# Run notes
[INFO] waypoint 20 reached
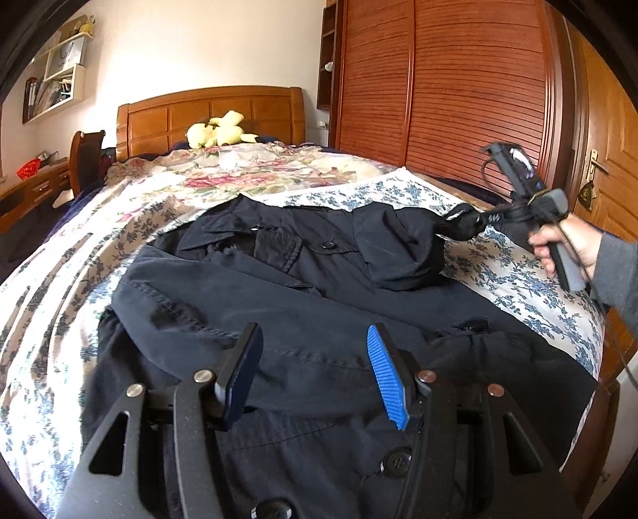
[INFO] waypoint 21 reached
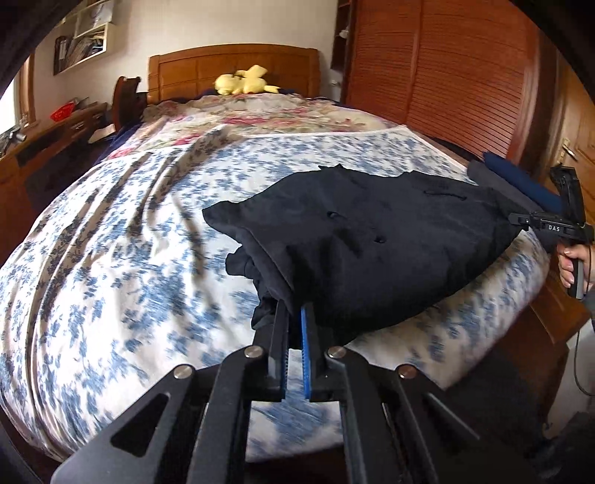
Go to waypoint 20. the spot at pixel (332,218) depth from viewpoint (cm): 46
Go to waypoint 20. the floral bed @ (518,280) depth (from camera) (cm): 33
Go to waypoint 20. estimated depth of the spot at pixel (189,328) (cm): 21
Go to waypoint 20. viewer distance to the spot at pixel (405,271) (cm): 27
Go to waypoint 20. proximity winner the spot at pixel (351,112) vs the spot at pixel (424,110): spot at pixel (424,110)
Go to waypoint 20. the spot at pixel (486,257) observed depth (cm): 40
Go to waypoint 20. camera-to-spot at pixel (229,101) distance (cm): 141
